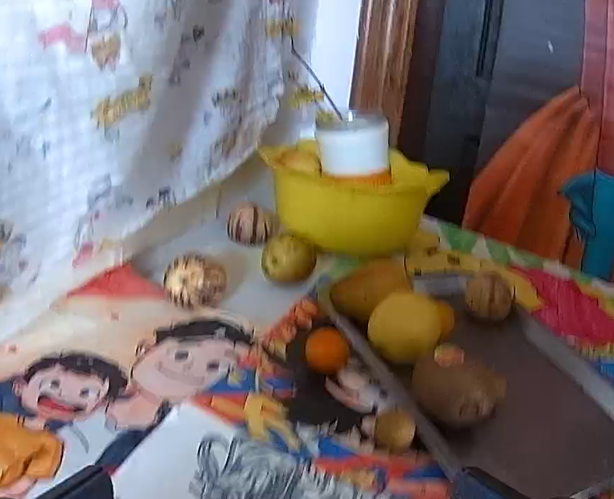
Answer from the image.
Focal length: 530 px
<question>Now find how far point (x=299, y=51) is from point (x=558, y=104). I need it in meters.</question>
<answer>0.458 m</answer>
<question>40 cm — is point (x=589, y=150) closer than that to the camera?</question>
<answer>no</answer>
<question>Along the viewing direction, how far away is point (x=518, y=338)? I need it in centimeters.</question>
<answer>47.0 cm</answer>
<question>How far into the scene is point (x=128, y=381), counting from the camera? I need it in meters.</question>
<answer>0.347 m</answer>
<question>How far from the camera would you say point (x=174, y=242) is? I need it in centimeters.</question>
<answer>54.4 cm</answer>
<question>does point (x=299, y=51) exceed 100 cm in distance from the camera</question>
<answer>no</answer>
